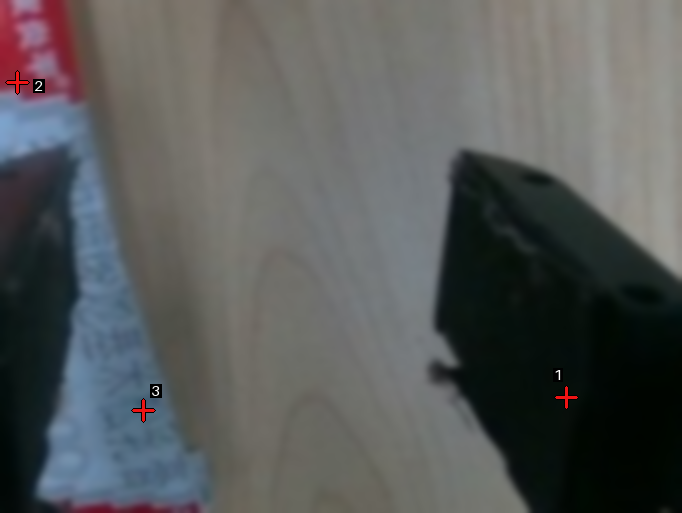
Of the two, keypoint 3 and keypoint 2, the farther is keypoint 3.
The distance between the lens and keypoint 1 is 82mm.
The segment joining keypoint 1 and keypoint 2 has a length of 85mm.
